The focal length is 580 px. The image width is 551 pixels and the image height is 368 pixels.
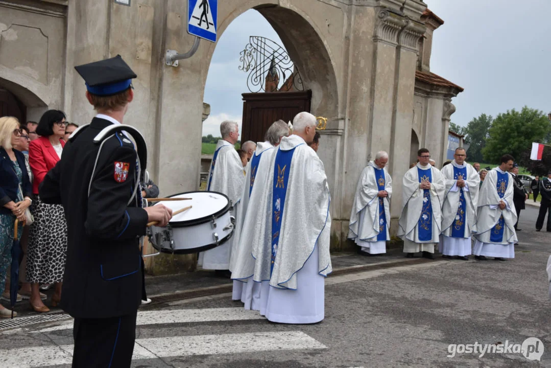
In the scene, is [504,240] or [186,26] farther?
[504,240]

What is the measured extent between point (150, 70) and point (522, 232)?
1231cm

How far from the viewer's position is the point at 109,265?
2432 millimetres

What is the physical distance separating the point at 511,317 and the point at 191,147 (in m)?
4.41

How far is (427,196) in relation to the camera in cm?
1035

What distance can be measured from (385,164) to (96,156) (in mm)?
8433

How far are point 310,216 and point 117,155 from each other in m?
3.39

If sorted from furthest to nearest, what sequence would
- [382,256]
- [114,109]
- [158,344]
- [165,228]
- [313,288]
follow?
[382,256], [313,288], [158,344], [165,228], [114,109]

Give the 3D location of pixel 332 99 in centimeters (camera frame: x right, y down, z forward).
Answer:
(101, -150, 1033)

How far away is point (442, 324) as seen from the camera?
5.63m

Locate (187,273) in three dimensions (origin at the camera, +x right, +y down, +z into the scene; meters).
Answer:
(-1.18, 1.20, 7.80)

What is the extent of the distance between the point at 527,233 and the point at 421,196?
23.2 ft

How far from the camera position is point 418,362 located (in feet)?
14.8

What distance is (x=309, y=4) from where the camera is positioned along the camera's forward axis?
9.47 m

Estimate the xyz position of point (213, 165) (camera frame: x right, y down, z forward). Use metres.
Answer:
(-0.85, -0.25, 7.93)

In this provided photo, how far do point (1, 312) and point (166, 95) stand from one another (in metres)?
3.36

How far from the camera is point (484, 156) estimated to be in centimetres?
6981

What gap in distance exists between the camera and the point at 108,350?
247 cm

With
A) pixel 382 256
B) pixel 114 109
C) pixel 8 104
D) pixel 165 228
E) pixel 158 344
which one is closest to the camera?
pixel 114 109

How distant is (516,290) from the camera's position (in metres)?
7.50

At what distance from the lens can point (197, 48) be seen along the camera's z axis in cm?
767

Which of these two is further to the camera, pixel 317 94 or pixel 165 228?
pixel 317 94

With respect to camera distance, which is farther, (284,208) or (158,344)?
(284,208)
